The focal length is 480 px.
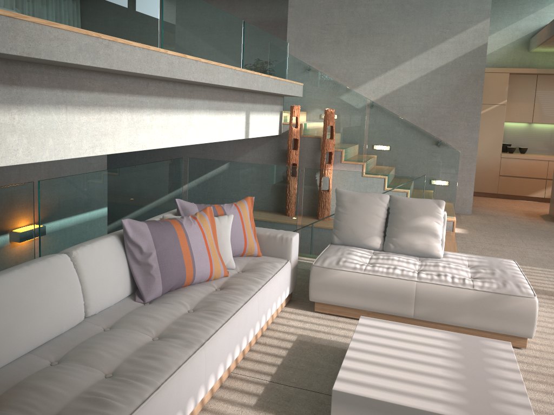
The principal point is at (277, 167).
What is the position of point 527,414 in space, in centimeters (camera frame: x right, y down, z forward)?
(113, 112, 217)

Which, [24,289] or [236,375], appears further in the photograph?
[236,375]

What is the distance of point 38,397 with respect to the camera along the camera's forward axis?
188 cm

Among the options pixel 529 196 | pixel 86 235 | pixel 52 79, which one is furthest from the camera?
pixel 529 196

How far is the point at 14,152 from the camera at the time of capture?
8.72 ft

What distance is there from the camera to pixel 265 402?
8.45 feet

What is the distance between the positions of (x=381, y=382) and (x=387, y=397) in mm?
126

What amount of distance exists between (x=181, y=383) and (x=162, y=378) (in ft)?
0.43

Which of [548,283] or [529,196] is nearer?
[548,283]

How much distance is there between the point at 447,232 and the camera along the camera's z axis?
6.56 m

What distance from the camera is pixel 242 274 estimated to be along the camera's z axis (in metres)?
3.37

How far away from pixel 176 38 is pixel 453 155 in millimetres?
4262

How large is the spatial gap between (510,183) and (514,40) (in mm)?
2921

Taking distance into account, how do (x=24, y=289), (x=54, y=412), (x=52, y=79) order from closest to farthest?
(x=54, y=412)
(x=24, y=289)
(x=52, y=79)

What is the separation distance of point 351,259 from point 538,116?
7359 millimetres

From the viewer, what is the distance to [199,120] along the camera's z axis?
469 cm

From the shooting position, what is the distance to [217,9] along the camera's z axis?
4.68 m

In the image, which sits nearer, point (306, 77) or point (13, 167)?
point (13, 167)

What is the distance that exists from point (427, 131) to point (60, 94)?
247 inches

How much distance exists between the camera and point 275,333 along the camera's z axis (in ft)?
11.1

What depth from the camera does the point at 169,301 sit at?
9.44 feet

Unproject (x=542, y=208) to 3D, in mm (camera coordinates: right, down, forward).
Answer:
(4847, 746, 8715)

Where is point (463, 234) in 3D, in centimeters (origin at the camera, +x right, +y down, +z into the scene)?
(254, 91, 650)
